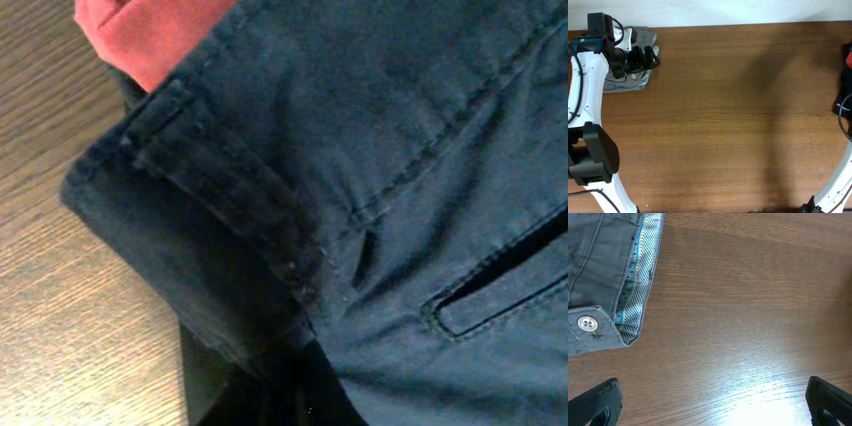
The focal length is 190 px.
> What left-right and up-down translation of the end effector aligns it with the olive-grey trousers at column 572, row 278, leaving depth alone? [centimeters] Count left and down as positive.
[12.2, -3.2]
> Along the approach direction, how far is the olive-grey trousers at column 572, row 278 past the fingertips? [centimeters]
9.1
